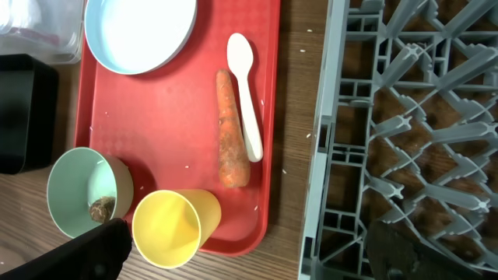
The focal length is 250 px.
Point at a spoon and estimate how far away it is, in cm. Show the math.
Position in the image: (239, 51)
Edges: (238, 33), (250, 160)
Size in the image = √((250 - 238)² + (160 - 33)²) = 128 px
Actual size ≈ 15.7 cm
Distance from the camera = focal length × actual size / size in the image = 250 × 15.7 / 128 = 30.7 cm
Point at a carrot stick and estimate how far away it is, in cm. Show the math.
Position in the image: (234, 159)
Edges: (232, 85), (235, 186)
Size in the image = √((235 - 232)² + (186 - 85)²) = 101 px
Actual size ≈ 12.1 cm
Distance from the camera = focal length × actual size / size in the image = 250 × 12.1 / 101 = 30.0 cm
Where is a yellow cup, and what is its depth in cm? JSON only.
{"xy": [177, 216], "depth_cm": 30.6}
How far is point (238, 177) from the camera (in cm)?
27.7
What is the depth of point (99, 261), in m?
0.08
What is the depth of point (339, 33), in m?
0.19
